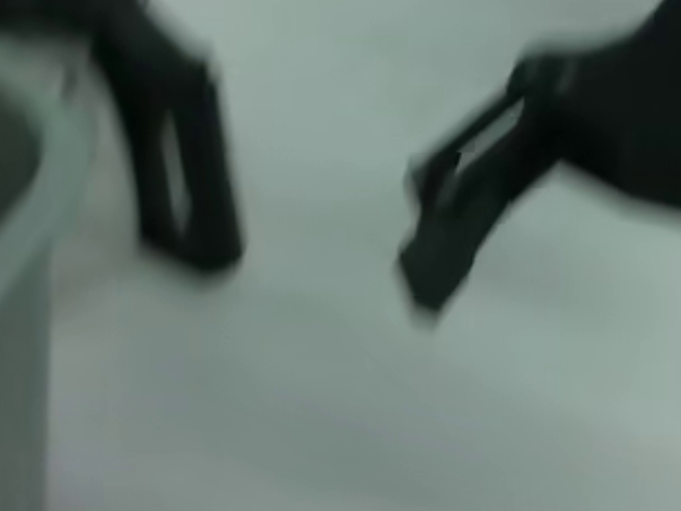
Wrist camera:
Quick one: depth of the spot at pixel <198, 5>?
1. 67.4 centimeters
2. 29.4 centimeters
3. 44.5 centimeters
1. 67.4 centimeters
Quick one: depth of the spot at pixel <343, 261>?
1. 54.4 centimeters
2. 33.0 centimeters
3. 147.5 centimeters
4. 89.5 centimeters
1. 54.4 centimeters
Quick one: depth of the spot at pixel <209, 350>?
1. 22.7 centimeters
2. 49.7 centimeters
2. 49.7 centimeters
